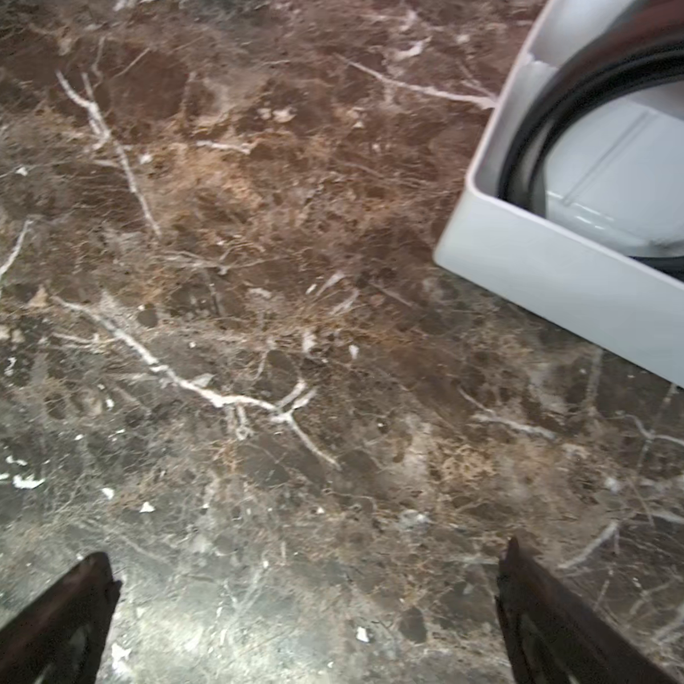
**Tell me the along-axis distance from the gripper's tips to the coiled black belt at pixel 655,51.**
4.9 in

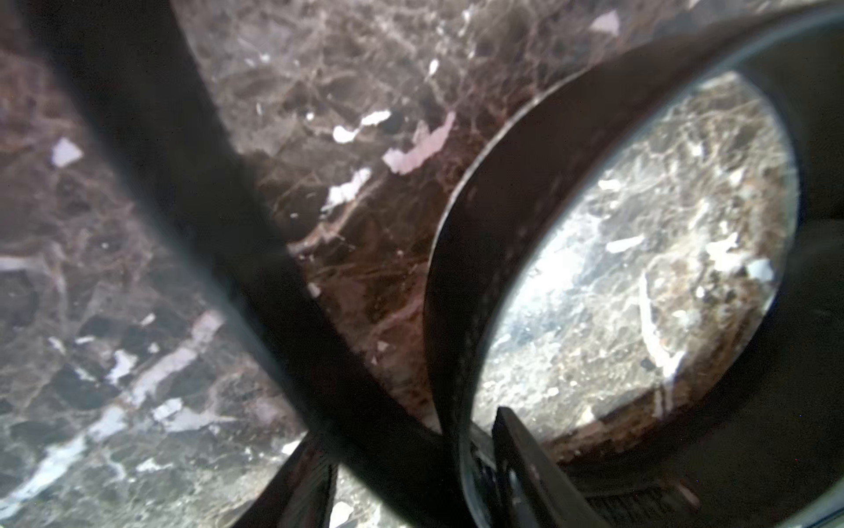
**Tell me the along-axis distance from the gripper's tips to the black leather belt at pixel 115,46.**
0.4 in

